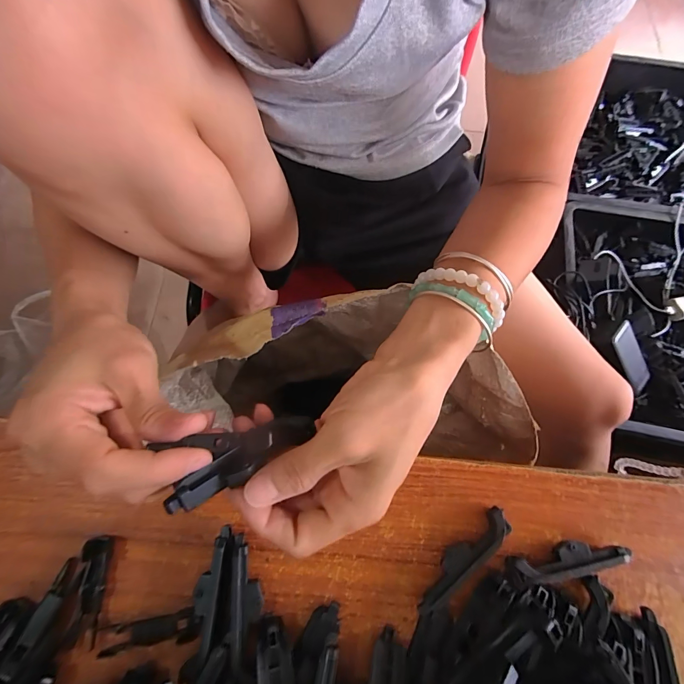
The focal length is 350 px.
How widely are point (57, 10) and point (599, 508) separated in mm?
365

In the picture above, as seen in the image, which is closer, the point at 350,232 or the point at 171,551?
the point at 171,551

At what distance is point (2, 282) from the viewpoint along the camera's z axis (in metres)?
0.922

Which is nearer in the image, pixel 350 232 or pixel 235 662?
pixel 235 662

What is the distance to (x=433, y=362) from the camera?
18.2 cm

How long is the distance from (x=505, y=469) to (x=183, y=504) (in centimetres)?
20.2

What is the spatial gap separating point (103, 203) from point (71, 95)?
0.062 metres

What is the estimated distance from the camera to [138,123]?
5.92 inches

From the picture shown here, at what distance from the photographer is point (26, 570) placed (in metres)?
0.213

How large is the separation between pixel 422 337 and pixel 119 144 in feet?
0.559

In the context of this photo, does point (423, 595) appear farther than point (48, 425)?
Yes

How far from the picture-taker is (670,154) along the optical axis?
0.758m

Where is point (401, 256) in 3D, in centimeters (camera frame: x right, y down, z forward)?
(6.7, -9.6, 39.8)

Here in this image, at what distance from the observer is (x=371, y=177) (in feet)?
1.047

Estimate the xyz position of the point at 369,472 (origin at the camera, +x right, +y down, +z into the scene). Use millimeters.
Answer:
(13, 60, 164)

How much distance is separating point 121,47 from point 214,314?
312mm

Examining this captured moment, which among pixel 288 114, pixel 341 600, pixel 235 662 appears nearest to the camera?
pixel 235 662

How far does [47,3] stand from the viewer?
0.111m

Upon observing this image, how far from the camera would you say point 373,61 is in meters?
0.173

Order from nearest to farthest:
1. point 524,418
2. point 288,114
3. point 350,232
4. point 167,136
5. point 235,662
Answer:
point 167,136, point 235,662, point 288,114, point 524,418, point 350,232

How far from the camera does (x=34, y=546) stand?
21.6cm

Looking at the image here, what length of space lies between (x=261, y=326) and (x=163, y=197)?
0.475ft

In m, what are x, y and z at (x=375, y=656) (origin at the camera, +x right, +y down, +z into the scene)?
(0.019, 0.179, 0.202)
